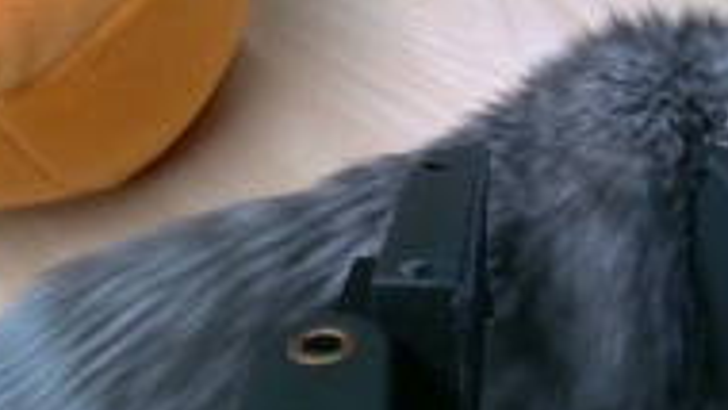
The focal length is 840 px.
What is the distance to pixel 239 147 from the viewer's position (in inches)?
9.41

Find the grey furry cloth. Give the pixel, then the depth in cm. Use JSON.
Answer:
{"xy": [599, 323], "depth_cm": 8.5}

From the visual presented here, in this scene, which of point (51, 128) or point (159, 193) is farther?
point (159, 193)

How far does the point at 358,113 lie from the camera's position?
235 mm

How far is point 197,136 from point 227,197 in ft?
0.092

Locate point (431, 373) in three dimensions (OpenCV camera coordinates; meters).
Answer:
(0.006, 0.014, 0.073)

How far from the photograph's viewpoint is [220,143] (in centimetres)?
24.2

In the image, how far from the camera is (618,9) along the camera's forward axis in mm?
234

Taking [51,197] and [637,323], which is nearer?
[637,323]

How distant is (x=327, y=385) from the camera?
0.065m

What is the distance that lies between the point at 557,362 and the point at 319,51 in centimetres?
18.5

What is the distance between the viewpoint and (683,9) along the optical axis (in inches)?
8.94

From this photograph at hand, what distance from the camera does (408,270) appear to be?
73 mm

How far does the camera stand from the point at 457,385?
0.073 metres

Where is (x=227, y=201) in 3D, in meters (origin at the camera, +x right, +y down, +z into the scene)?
(-0.034, -0.001, 0.228)

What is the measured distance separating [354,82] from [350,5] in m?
0.037
